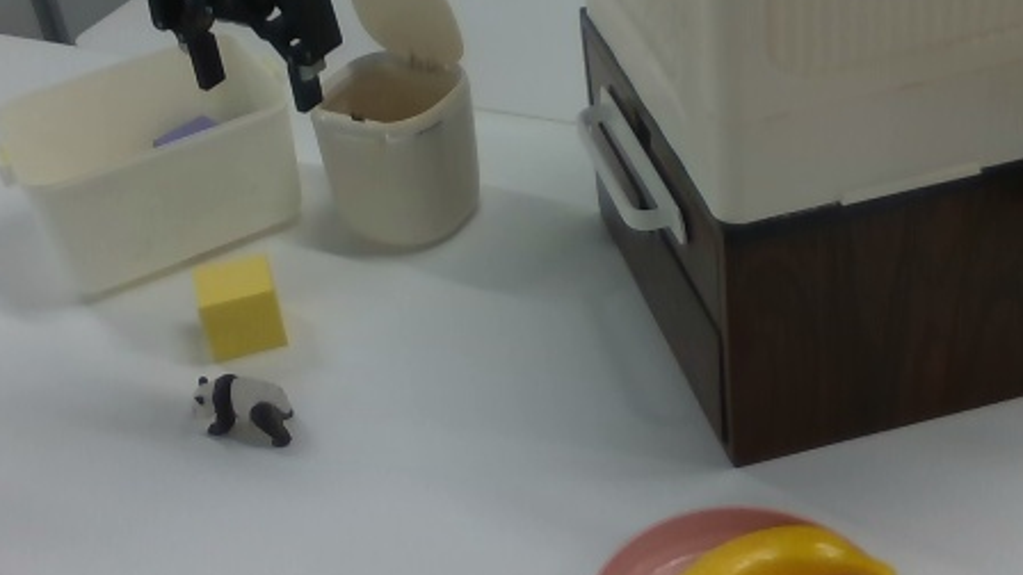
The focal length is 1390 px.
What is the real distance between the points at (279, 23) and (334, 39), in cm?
3.8
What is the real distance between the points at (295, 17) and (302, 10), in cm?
0.9
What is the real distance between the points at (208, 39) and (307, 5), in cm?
12.4
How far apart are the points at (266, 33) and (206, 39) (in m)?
0.088
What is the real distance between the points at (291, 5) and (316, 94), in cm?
7.4
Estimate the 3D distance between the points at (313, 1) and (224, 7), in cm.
7.0
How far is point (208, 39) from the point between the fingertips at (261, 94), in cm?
5.5
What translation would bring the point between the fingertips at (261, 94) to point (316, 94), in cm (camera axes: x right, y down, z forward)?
4.3, 0.2, -3.5
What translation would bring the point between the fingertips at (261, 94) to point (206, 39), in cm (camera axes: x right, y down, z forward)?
-3.9, -3.9, 0.6
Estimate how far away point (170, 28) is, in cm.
97.0
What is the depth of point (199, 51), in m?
0.972
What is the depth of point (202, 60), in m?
0.975
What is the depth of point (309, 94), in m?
0.928
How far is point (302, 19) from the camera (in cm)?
88.5
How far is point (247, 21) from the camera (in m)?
0.909
